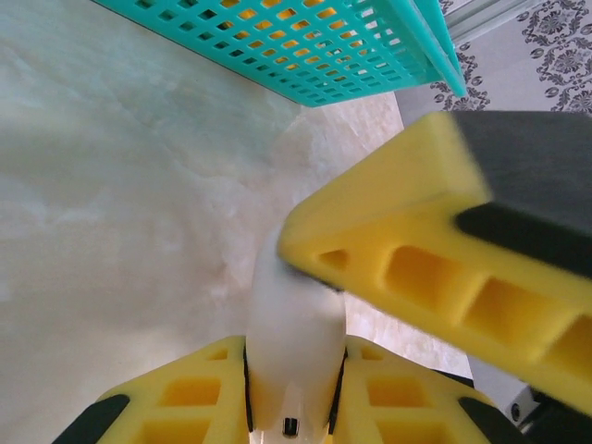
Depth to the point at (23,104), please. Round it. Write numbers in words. Twelve centimetres.
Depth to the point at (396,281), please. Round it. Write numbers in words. Six centimetres.
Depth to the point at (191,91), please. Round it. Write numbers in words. Nineteen centimetres.
